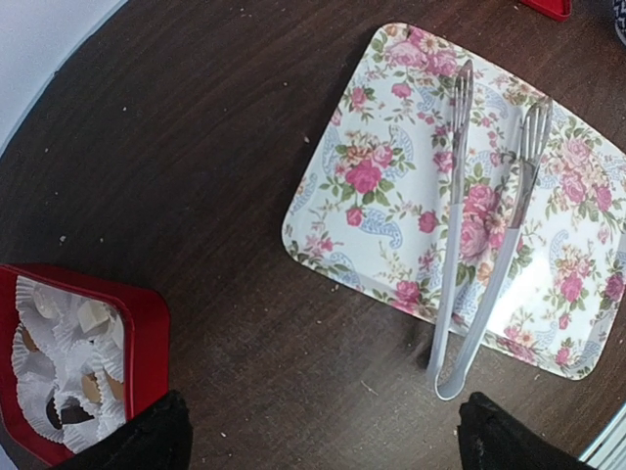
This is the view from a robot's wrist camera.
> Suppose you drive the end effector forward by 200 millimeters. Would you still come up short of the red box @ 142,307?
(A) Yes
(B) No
(B)
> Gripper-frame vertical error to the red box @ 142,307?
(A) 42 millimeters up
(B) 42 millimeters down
(B)
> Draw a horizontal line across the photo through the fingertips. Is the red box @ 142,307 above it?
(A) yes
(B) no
(A)
